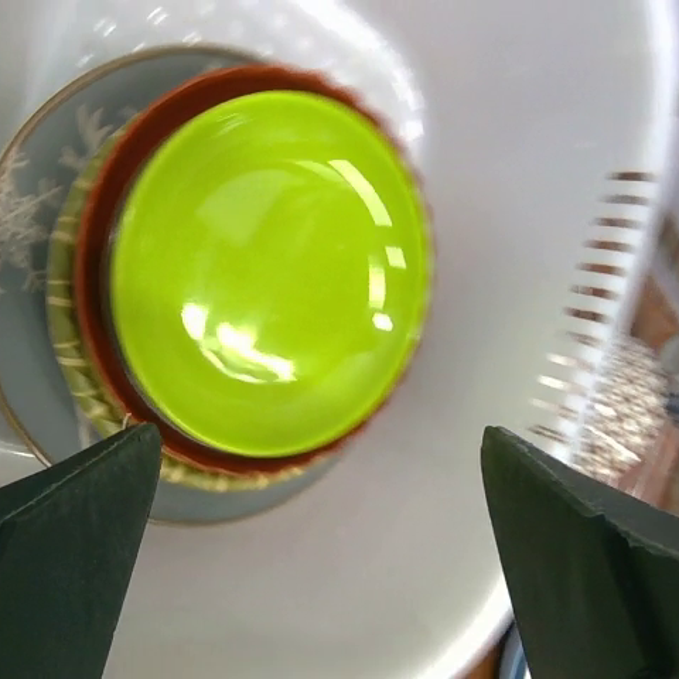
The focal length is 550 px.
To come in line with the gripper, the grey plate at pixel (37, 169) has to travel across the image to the right.
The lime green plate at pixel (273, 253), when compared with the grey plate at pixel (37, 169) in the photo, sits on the right.
